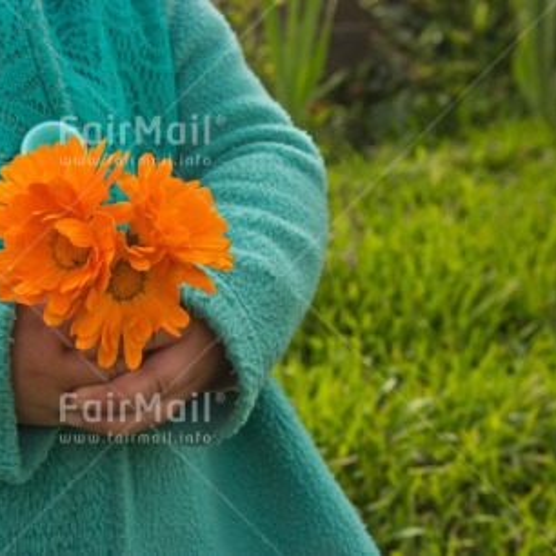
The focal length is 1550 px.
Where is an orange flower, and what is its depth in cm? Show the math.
Position in the image: (53, 228)
Edges: (35, 304), (75, 139)
Size in the image = sqrt((75 - 35)^2 + (304 - 139)^2) = 170 px
Physical size: about 7.4 cm
Distance = focal length * physical size / size in the image = 1550 * 7.4 / 170 = 67.5 cm
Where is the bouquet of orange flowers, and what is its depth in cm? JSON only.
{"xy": [102, 244], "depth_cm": 66.8}
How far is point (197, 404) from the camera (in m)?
0.813
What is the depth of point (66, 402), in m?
0.759
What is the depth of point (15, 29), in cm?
84.8
